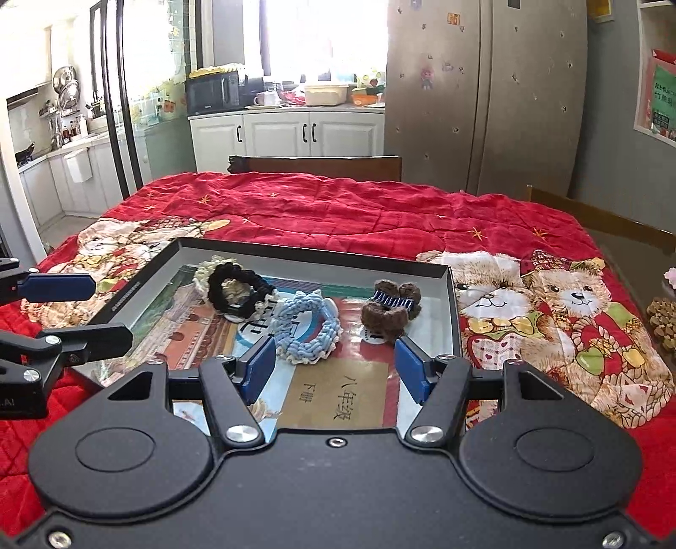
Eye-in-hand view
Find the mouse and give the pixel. Not in the image
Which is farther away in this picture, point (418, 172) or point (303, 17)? point (303, 17)
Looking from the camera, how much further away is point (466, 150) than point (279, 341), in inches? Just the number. 37.9
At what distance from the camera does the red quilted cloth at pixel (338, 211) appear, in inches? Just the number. 18.9
